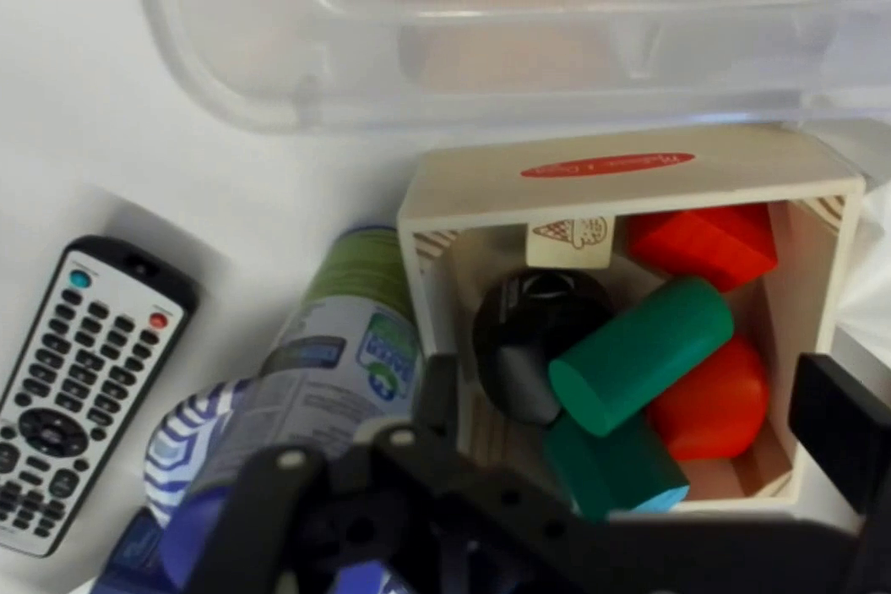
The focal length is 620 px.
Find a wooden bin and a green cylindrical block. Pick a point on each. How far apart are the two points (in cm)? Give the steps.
Wooden bin: at (491, 188), depth ≈ 18.7 cm
Green cylindrical block: at (627, 362), depth ≈ 19.5 cm
Gap in the image plane ≈ 6.8 cm
Depth gap = 19.5 - 18.7 = 0.8 cm
Total distance = √(gap in the image plane² + depth gap²) = √(6.8² + 0.8²) = 6.8 cm
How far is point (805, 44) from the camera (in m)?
0.202
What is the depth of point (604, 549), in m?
0.079
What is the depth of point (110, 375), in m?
0.256
